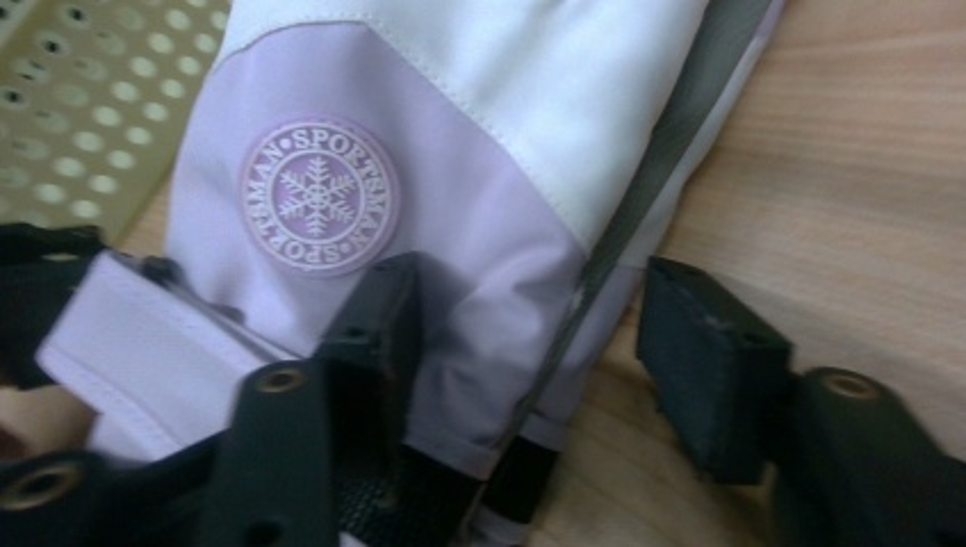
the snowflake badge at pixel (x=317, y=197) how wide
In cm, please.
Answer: Approximately 3 centimetres.
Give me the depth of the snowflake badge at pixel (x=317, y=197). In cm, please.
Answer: About 10 centimetres.
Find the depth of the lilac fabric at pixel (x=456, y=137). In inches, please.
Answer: Somewhere near 4 inches.
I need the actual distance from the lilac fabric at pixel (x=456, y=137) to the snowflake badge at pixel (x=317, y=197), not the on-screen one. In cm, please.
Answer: They're about 3 centimetres apart.
